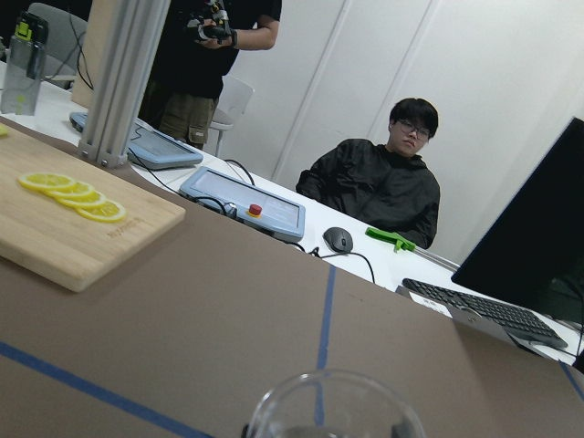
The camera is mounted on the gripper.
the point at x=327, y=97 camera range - 249 centimetres
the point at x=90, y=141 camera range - 64 centimetres
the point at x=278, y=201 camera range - 111 centimetres
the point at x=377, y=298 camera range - 63 centimetres
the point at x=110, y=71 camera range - 61 centimetres
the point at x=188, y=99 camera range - 163 centimetres
